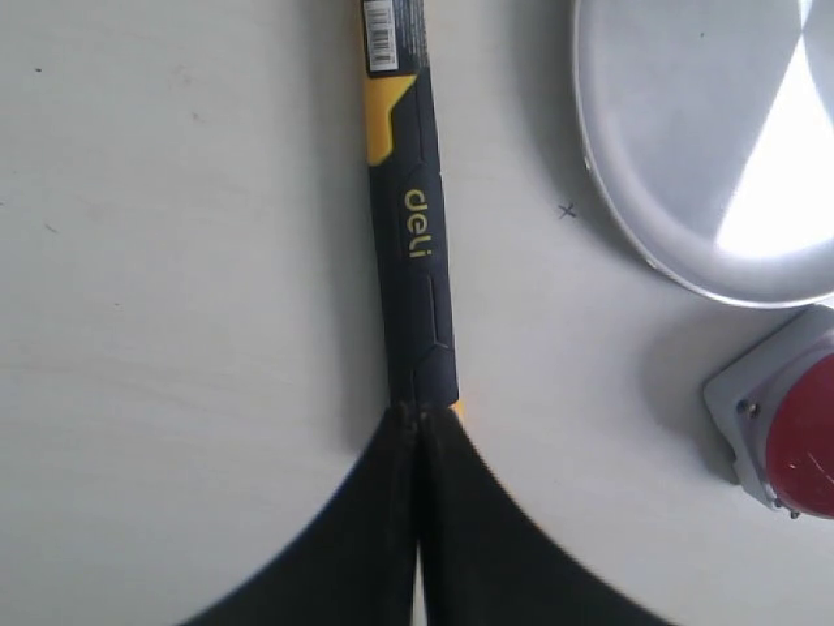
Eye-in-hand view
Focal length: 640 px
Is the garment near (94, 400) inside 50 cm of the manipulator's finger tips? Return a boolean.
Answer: No garment in view, so I can't say.
